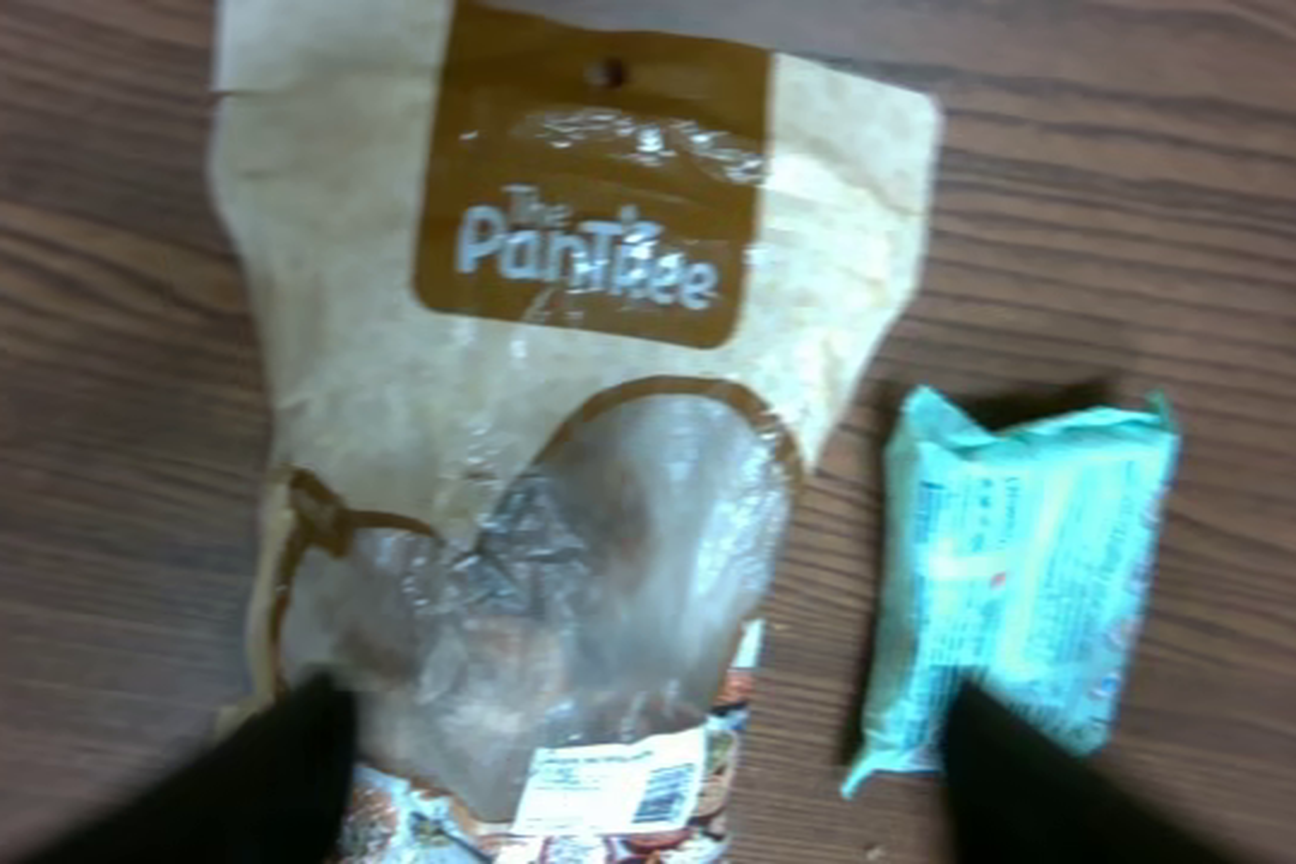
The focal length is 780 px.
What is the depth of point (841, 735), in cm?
24.5
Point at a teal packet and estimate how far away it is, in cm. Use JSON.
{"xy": [1023, 502], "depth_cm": 19.2}
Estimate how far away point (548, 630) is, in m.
0.179
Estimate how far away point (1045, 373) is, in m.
0.215
